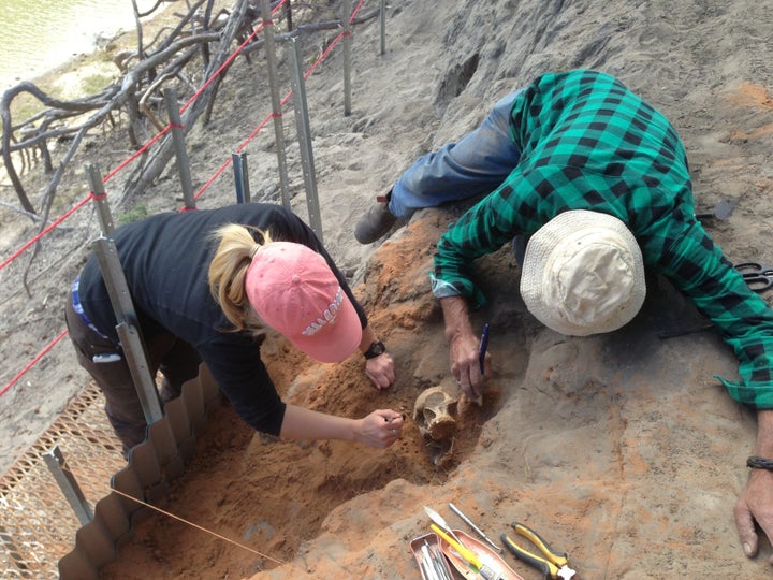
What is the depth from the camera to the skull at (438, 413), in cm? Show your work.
Edges: (435, 386), (435, 441)
Physical size across the view ≈ 20.2 cm
Apparent size = 441 - 386 = 55 px
Focal length ≈ 660 px
Distance = focal length × physical size / apparent size = 660 × 20.2 / 55 = 242.4 cm
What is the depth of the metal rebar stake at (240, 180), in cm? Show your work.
Edges: (238, 152), (243, 203)
Physical size across the view ≈ 25.0 cm
Apparent size = √((243 - 238)² + (203 - 152)²) = 51 px
Distance = focal length × physical size / apparent size = 660 × 25.0 / 51 = 323.5 cm
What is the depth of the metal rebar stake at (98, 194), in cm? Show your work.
Edges: (91, 163), (108, 233)
Physical size across the view ≈ 26.8 cm
Apparent size = √((108 - 91)² + (233 - 163)²) = 72 px
Distance = focal length × physical size / apparent size = 660 × 26.8 / 72 = 245.7 cm
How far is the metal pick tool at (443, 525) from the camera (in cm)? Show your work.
Edges: (424, 506), (457, 541)
Physical size across the view ≈ 13.7 cm
Apparent size = √((457 - 424)² + (541 - 506)²) = 48 px
Distance = focal length × physical size / apparent size = 660 × 13.7 / 48 = 188.4 cm
